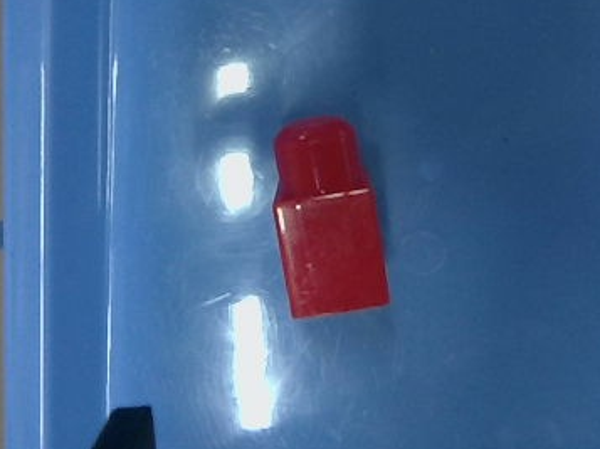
In which lateral direction, left or right, does the red block sit relative to the gripper?
Answer:
Left
Looking at this wrist-camera photo, should the end effector go up or down to be pointed right at the red block?
Answer:
Up
how much further forward from the jaw tips to the red block
Report lengths in inches. Roughly is fine. Write numbers in words.
Answer:
Three inches
